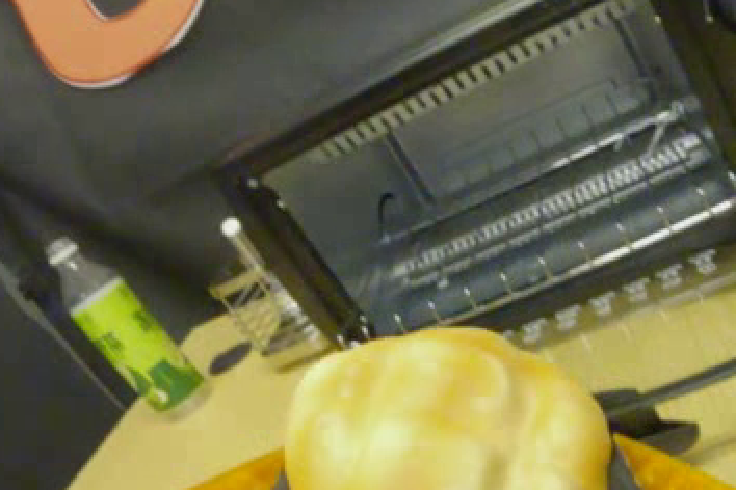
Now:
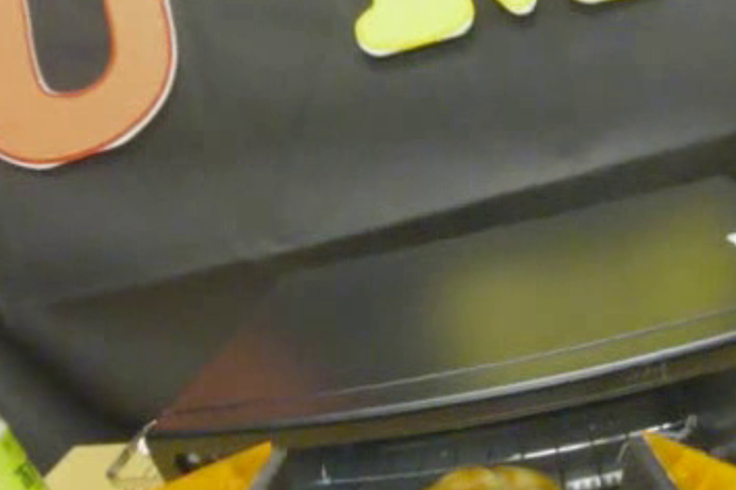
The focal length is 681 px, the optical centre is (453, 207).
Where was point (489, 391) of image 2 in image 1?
[438, 47]
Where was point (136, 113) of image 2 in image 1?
[183, 13]
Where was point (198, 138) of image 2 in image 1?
[239, 19]
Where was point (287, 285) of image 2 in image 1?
[326, 80]
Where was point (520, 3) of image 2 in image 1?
out of view
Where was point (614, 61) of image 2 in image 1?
out of view
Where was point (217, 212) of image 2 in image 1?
[272, 74]
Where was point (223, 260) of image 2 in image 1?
[287, 112]
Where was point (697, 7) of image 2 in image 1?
out of view
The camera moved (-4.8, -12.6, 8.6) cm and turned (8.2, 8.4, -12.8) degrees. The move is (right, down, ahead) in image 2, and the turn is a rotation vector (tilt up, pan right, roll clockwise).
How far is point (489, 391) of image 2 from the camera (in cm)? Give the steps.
In image 1: (438, 47)
Lens distortion: too large to triangulate
Estimated depth ≈ 23.5 cm
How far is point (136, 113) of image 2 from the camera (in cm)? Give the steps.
In image 1: (183, 13)
Lens distortion: too large to triangulate
Estimated depth ≈ 61.9 cm
